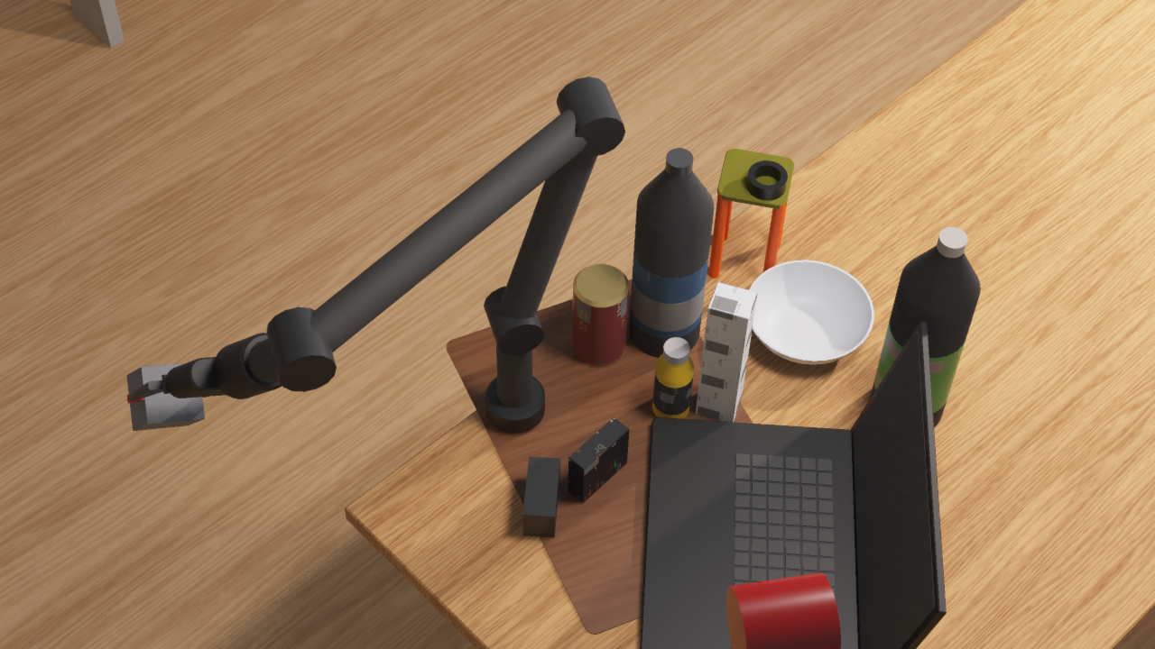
The image puts the box at x=598, y=460 at a depth of 2.01 m.
In camera coordinates, the bottle at x=670, y=256 has a depth of 2.03 m.
The camera sees the can at x=599, y=314 at a depth of 2.09 m.
Of the spot at x=778, y=158 and the spot at x=739, y=205, the lower depth value goes to the spot at x=778, y=158.
